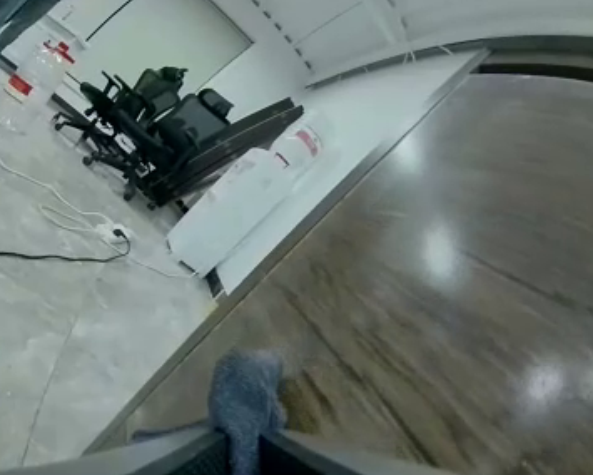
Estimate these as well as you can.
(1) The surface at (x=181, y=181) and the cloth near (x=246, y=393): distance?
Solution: Approx. 91 inches.
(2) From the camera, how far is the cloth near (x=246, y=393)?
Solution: Approx. 3 inches.
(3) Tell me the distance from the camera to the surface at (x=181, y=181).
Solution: Approx. 82 inches.
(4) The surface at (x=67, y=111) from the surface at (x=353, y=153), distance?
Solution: Approx. 129 inches.
